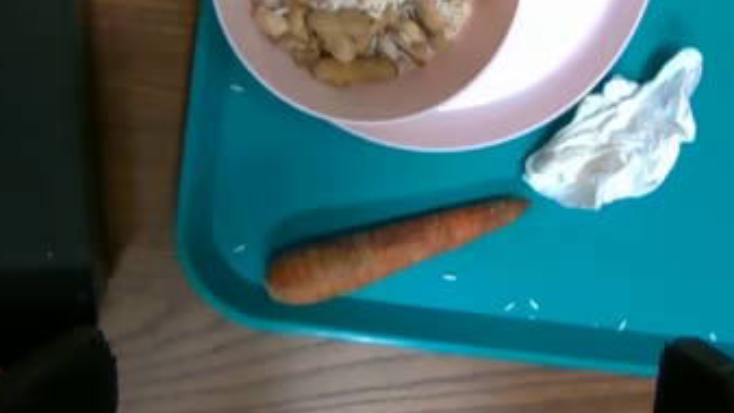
What distance lies between the carrot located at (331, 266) and the tips of the gripper? I need it in m.
=> 0.229
How far in front of the tool tip does the white tissue sit along the approach axis, ignoring sideways offset? I need it in m.
=> 0.208
How big is the sideways gap from the hand to the white tissue, and which way? I need it in m. Count left as positive.
=> -0.099
